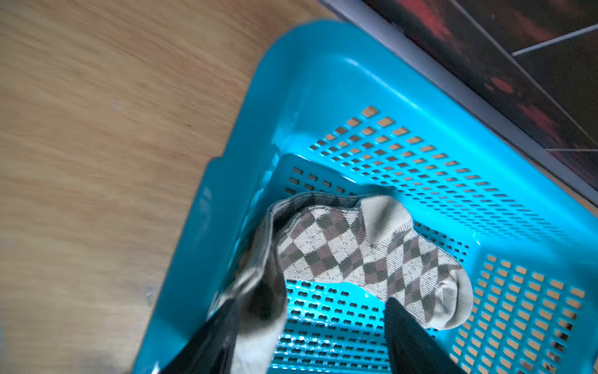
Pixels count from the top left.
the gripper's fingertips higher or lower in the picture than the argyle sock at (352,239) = lower
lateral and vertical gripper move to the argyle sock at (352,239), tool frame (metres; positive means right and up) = 0.044, -0.037
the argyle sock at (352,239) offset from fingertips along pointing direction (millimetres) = 87
